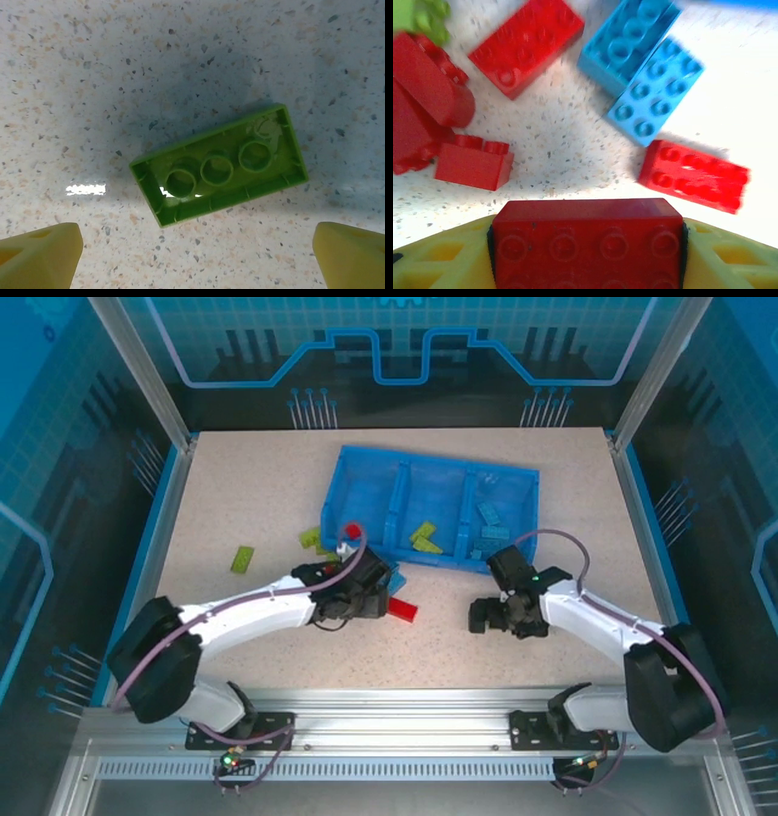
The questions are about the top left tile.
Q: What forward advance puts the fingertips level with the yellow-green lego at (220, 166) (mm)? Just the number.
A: 17
